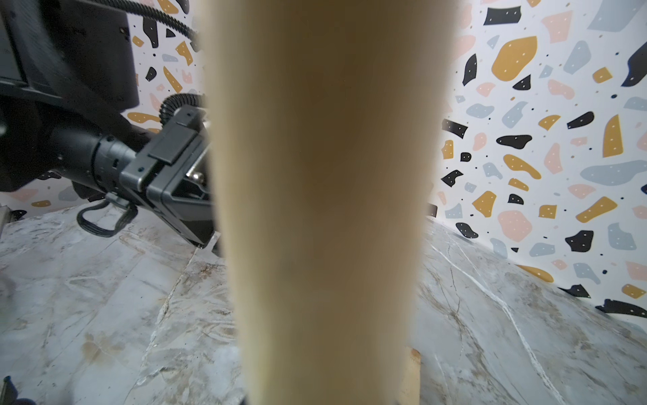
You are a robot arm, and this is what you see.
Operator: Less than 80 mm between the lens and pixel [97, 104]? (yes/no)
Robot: no
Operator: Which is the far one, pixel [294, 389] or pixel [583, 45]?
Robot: pixel [583, 45]
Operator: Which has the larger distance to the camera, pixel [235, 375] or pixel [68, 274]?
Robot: pixel [68, 274]
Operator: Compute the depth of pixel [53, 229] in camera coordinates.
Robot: around 423 mm
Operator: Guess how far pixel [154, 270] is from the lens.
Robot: around 370 mm
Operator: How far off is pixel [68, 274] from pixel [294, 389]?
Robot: around 483 mm
